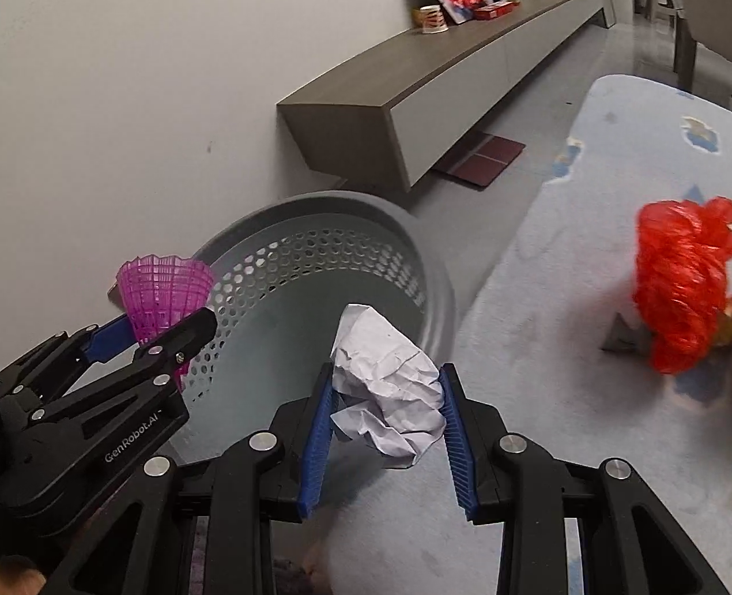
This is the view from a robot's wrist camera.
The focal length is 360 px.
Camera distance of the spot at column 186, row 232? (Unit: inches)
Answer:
27.2 in.
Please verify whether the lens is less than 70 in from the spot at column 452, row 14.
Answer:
Yes.
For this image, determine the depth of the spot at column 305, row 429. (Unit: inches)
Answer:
3.3 in.
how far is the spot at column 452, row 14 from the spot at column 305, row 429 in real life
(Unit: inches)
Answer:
45.7 in.
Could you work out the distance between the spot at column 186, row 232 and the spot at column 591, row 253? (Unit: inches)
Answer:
29.1 in.
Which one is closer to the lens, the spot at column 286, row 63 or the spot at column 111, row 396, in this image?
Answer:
The spot at column 111, row 396.
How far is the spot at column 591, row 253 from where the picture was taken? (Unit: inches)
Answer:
8.3 in.
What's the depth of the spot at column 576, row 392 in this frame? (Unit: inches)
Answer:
6.5 in.
